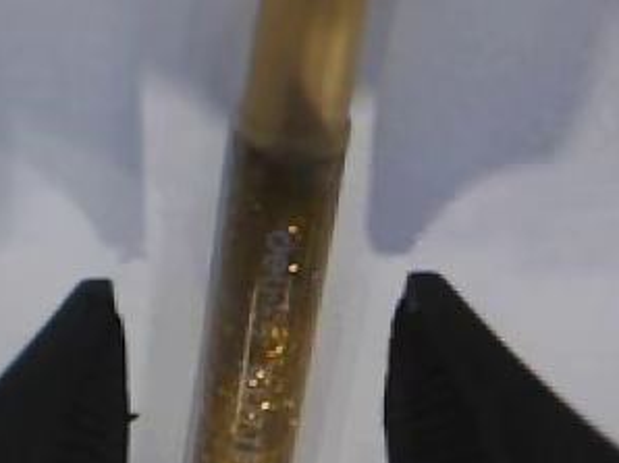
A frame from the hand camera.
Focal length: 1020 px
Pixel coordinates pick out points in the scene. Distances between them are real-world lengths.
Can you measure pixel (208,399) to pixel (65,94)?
It's about 4.5 cm.
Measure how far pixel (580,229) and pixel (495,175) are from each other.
They're about 1.4 cm apart.
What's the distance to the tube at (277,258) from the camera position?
I'd say 12.7 cm.
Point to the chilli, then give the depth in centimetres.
I don't see the chilli anywhere in the frame.
